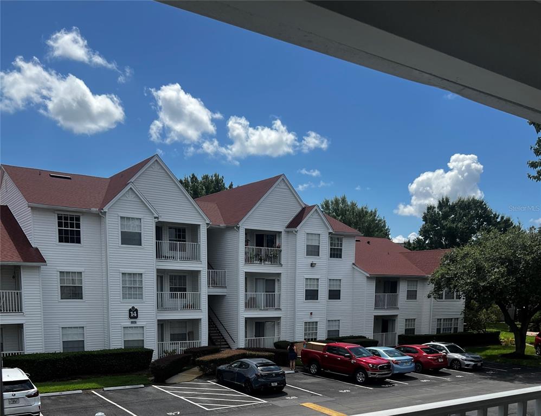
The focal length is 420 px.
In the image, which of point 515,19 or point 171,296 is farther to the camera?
point 171,296

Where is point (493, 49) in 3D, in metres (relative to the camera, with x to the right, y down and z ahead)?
(1.10, -0.78, 2.08)

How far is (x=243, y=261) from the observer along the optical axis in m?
25.2

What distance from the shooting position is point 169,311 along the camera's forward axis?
75.8 feet

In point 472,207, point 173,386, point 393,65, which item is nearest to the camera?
point 393,65

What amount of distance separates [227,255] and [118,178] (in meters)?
7.90

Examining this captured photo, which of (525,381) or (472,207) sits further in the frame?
(472,207)

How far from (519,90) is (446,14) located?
747 millimetres

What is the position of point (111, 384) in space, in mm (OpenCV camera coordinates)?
(-6618, 7376, 17578)

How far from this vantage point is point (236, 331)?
981 inches

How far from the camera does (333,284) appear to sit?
93.8ft

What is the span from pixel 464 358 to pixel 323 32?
2527 centimetres

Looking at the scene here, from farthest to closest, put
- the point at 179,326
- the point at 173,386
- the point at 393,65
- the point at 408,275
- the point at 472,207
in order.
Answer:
the point at 472,207, the point at 408,275, the point at 179,326, the point at 173,386, the point at 393,65

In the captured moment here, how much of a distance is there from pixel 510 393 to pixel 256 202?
23.6 meters

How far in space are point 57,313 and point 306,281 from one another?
14122 mm

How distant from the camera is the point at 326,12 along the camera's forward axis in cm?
158

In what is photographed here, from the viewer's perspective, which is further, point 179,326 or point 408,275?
point 408,275

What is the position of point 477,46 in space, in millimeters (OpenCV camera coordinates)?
(988, -772, 2012)

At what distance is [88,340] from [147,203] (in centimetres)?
743

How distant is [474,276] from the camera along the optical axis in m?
24.8

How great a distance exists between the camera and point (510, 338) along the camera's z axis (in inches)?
1364

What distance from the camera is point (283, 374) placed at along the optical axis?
56.1 feet

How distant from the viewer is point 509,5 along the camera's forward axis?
2092mm
